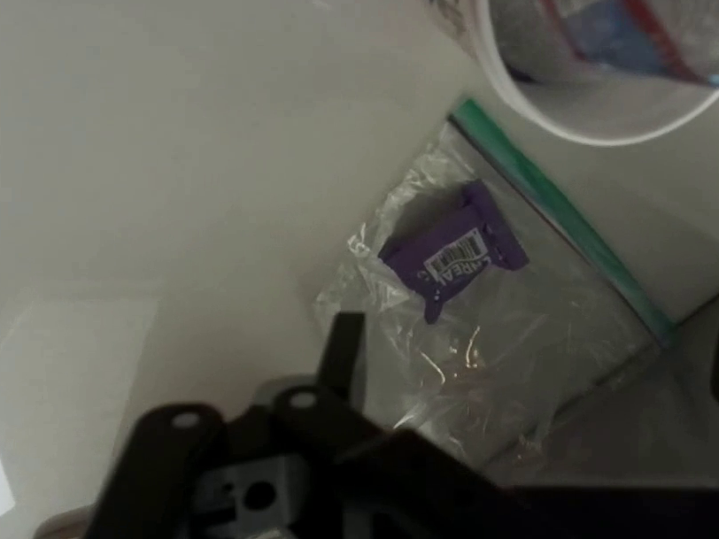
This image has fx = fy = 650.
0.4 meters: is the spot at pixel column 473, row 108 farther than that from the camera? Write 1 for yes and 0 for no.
0
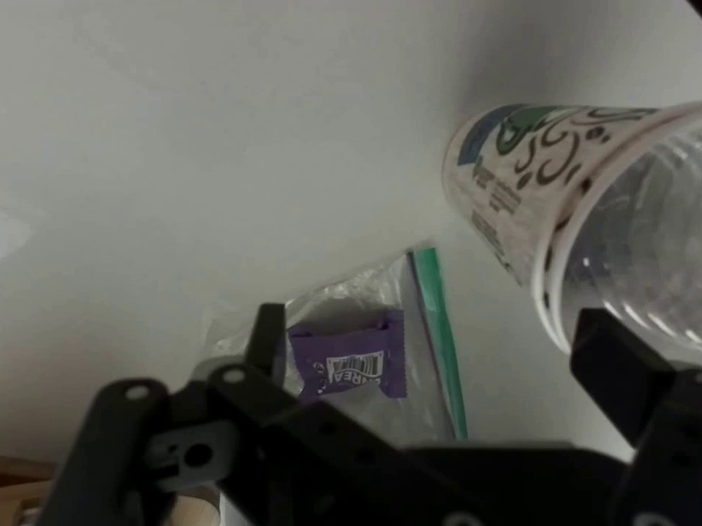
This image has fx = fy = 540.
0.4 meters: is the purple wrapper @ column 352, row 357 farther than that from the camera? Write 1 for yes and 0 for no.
0
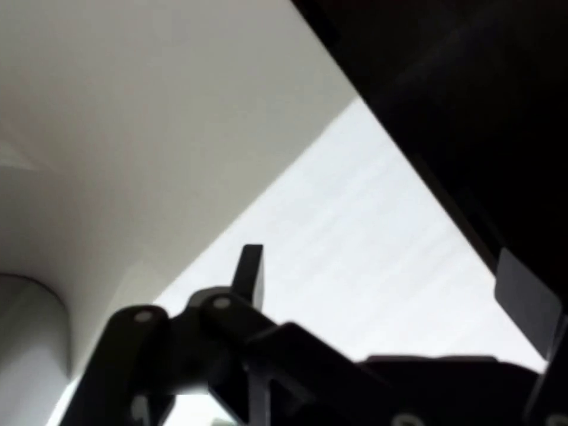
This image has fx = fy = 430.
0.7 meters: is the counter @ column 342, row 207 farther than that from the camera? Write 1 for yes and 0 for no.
0
